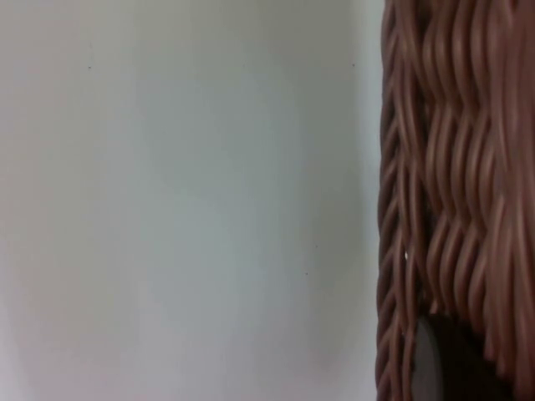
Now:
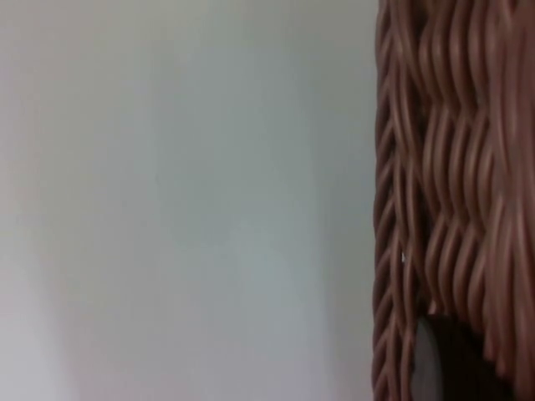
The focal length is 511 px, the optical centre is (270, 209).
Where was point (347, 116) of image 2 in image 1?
[291, 22]
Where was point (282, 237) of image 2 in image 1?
[222, 141]
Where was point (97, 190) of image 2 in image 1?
[24, 72]
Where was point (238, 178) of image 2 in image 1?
[176, 75]
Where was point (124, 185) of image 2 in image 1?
[53, 70]
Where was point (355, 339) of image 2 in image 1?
[293, 248]
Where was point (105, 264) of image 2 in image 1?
[33, 151]
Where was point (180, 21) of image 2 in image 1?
out of view
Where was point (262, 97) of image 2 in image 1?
out of view
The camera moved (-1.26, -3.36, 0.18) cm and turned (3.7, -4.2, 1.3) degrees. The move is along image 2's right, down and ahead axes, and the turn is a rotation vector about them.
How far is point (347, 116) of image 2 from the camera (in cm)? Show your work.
Match in image 1: (291, 22)
Lens distortion: small
Without the rotation = (291, 22) rotated by (-3.7, 4.2, -1.3) degrees = (324, 57)
Shift in y = 57 − 116 = -59 px
Pixels from centre = 57 − 209 = -152 px
Depth = (focal length × move down − pixels from centre × move ahead) ÷ shift = (511 × (-3.36) − (-152) × 0.18) ÷ (-59) = (-1716.96 − (-27.36)) ÷ (-59) = -1689.6 ÷ (-59) = 28.6 cm
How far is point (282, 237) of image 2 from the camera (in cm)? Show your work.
Match in image 1: (222, 141)
Lens distortion: small
Without the rotation = (222, 141) rotated by (-3.7, 4.2, -1.3) degrees = (259, 175)
Shift in y = 175 − 237 = -62 px
Pixels from centre = 175 − 209 = -34 px
Depth = (focal length × move down − pixels from centre × move ahead) ÷ shift = (511 × (-3.36) − (-34) × 0.18) ÷ (-62) = (-1716.96 − (-6.12)) ÷ (-62) = -1710.84 ÷ (-62) = 27.6 cm
